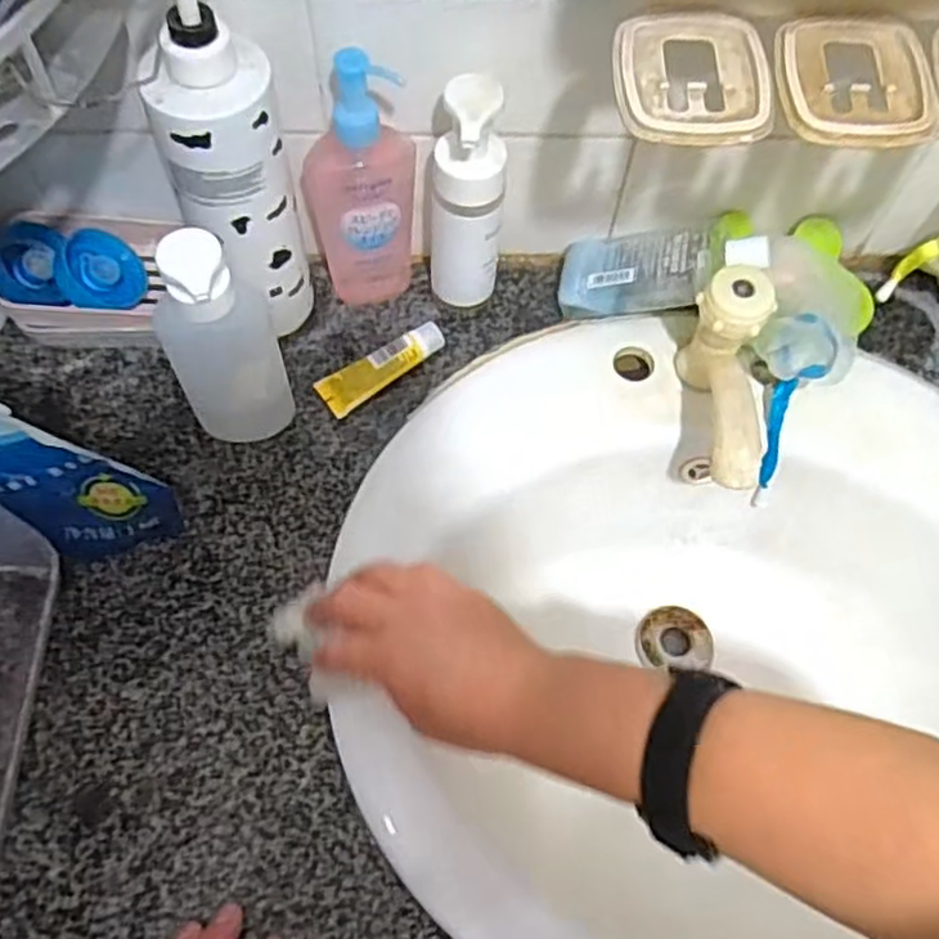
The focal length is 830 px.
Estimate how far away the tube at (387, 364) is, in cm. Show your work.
Endpoints: (325, 404), (436, 324)
Physical span ≈ 9.7 cm
Apparent span = √((436 - 325)² + (404 - 324)²) = 137 px
Distance from the camera = focal length · physical span / apparent span = 830 · 9.7 / 137 = 58.8 cm
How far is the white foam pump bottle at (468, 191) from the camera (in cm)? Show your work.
Endpoints: (474, 72), (456, 308)
Physical span ≈ 15.5 cm
Apparent span = √((474 - 456)² + (308 - 72)²) = 237 px
Distance from the camera = focal length · physical span / apparent span = 830 · 15.5 / 237 = 54.3 cm
